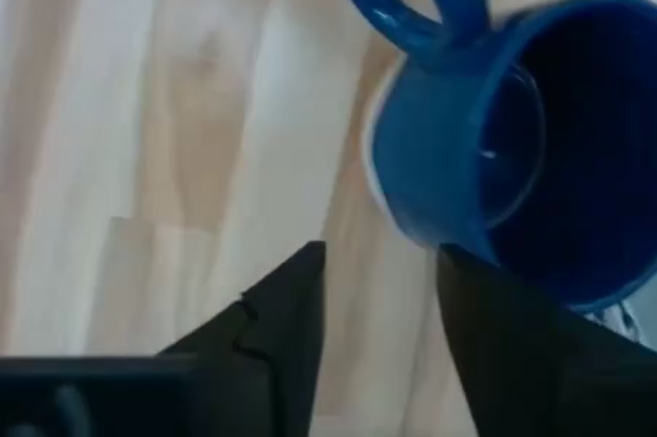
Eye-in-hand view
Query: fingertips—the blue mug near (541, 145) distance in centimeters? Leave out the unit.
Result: 14.9
